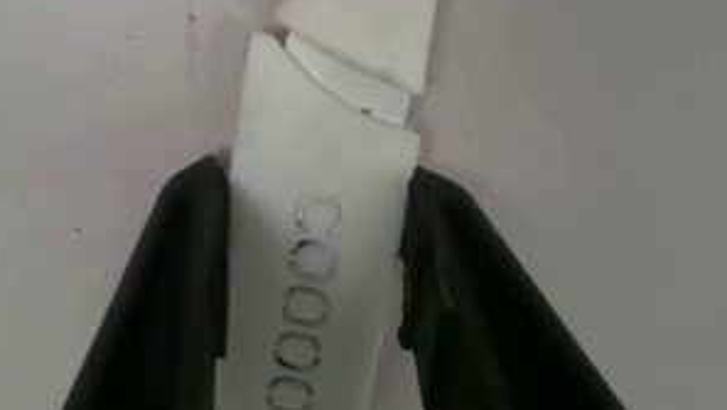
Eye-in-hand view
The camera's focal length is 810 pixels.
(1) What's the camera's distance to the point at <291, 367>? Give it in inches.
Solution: 5.0 inches
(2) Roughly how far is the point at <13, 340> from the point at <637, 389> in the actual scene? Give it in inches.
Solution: 4.0 inches
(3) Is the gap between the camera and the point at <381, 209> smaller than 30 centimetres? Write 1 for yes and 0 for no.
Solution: 1
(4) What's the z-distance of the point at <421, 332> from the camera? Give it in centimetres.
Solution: 11.1 centimetres
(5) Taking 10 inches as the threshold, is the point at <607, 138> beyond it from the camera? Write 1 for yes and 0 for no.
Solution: 0
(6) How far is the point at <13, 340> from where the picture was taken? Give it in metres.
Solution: 0.117 metres
